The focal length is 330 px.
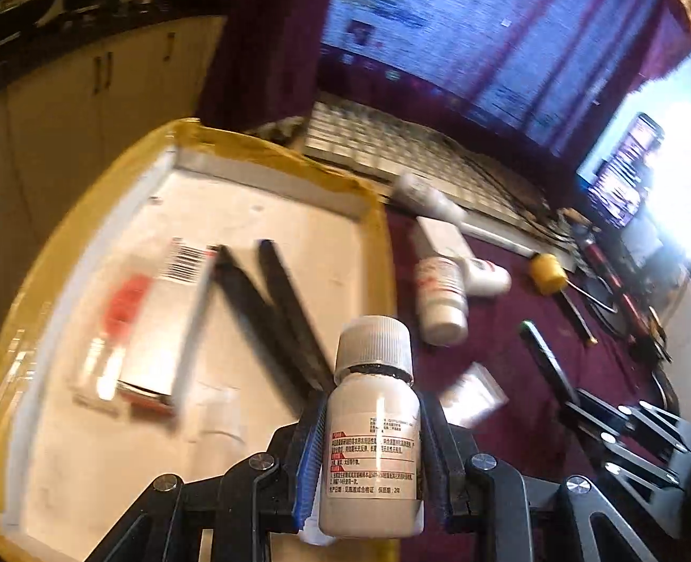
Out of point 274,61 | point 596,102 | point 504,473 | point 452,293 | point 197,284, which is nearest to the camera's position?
point 504,473

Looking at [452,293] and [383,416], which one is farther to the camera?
[452,293]

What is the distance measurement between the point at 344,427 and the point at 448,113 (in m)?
0.407

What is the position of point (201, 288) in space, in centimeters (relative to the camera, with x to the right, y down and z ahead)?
(-7.4, 0.3, 15.5)

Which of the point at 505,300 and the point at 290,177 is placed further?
the point at 505,300

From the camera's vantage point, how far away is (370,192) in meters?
0.257

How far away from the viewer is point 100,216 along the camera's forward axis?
0.152m

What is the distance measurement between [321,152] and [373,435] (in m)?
0.280

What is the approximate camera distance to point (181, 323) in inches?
5.33

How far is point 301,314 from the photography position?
0.596ft

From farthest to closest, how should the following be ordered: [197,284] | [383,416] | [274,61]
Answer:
[274,61] > [197,284] > [383,416]

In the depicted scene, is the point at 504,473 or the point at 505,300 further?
the point at 505,300

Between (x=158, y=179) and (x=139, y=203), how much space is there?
2.8 cm

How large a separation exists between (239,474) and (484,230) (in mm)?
359

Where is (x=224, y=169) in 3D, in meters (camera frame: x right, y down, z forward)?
(-0.099, -0.093, 0.243)

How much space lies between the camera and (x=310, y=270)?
226 mm

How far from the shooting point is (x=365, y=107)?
0.345m

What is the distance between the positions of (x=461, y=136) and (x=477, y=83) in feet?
0.267

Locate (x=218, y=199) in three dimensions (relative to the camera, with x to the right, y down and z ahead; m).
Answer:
(-0.099, -0.065, 0.236)

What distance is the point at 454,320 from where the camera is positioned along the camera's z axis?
20.3cm

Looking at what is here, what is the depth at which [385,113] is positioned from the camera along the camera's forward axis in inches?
13.86

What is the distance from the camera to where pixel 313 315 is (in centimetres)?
20.2

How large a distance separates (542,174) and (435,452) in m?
0.476
